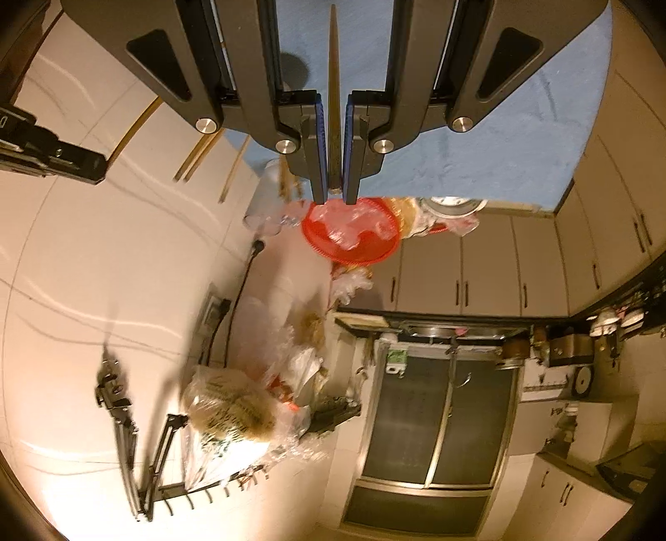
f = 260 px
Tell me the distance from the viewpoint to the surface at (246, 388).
about 0.51 meters
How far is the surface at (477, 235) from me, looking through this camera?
about 1.38 meters
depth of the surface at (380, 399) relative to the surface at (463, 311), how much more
about 0.52 meters
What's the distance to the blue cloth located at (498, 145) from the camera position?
about 0.34 meters
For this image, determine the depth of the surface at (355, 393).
about 1.69 meters
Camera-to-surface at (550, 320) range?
about 1.02 meters
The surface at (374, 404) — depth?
about 1.70 meters
